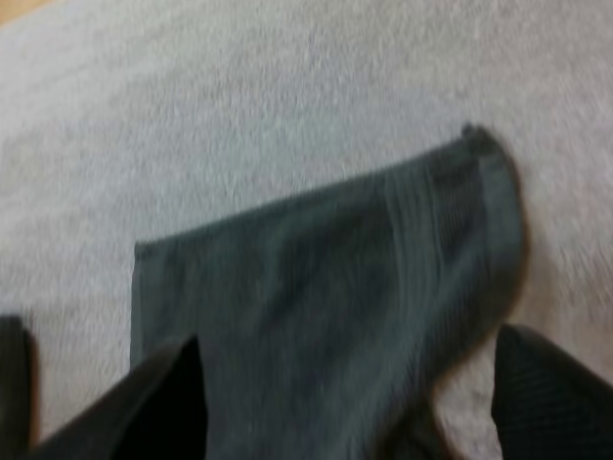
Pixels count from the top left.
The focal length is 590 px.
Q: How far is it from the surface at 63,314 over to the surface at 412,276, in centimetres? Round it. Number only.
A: 28
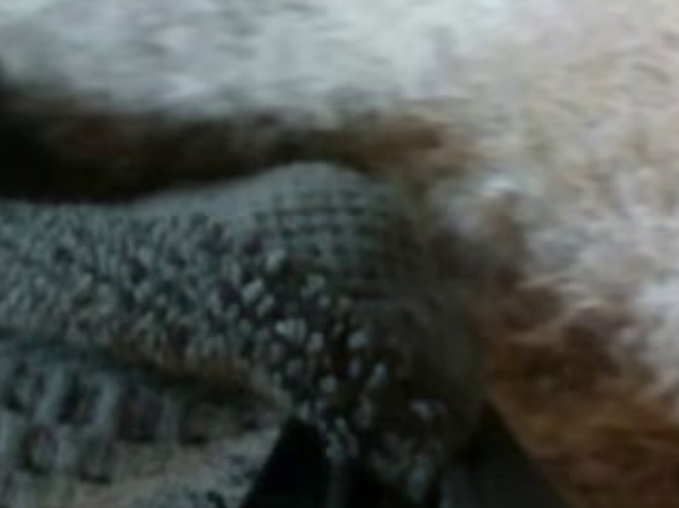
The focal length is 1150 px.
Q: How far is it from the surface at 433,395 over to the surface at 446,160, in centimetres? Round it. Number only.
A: 2
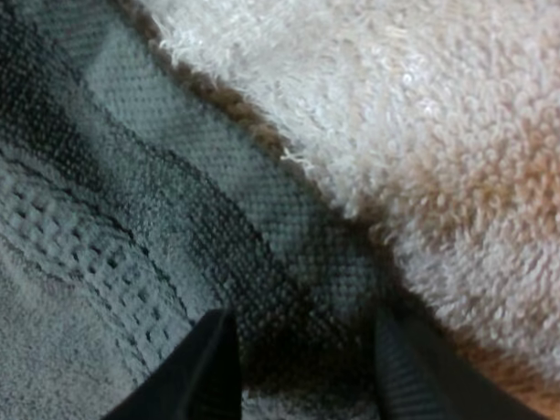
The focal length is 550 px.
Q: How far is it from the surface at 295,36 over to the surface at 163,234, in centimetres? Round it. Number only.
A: 5
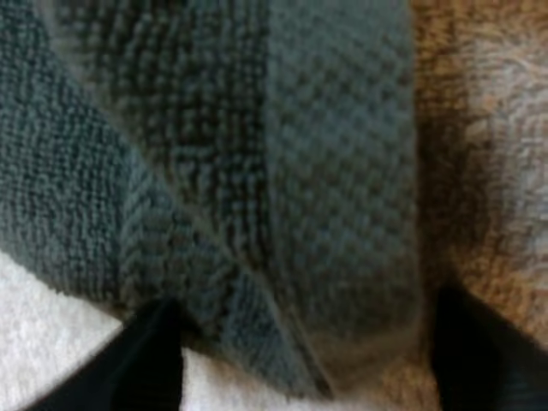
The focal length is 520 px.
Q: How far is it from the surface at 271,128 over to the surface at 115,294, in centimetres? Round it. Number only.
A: 6
